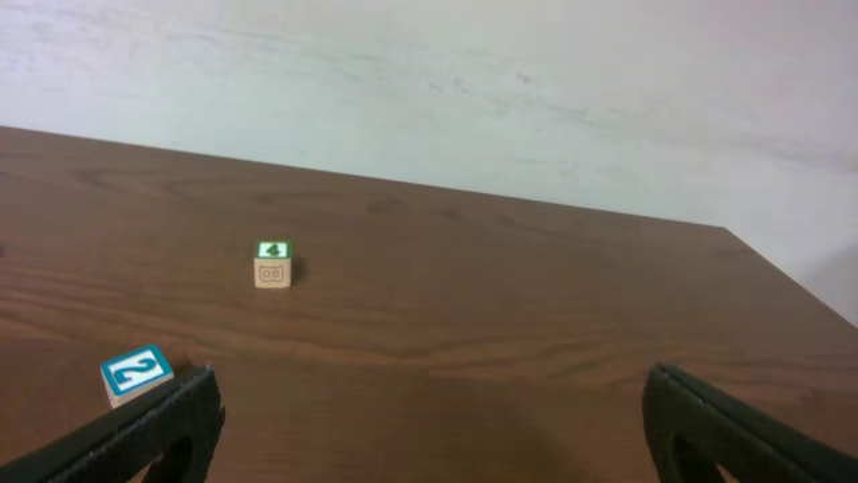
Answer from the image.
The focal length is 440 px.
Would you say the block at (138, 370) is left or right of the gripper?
left
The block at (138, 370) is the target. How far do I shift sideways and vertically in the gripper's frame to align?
left 0.165 m; down 0.100 m
